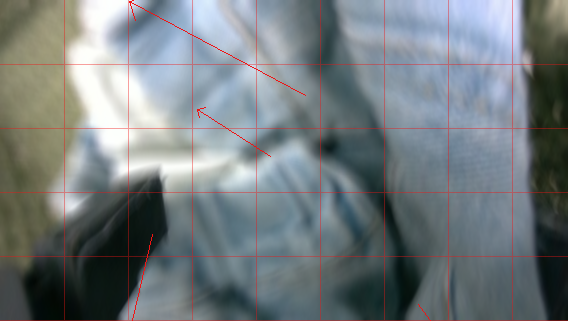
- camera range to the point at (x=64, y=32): 9.2 inches
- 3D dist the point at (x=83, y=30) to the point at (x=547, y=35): 12.5 inches
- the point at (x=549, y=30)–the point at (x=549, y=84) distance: 1.2 inches
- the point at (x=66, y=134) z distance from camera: 9.1 inches
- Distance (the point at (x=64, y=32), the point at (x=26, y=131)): 3.4 inches
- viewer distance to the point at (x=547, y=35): 6.4 inches
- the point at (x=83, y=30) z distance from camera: 9.0 inches
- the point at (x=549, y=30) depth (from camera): 6.4 inches
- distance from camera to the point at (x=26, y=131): 9.2 inches
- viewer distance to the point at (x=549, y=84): 6.4 inches
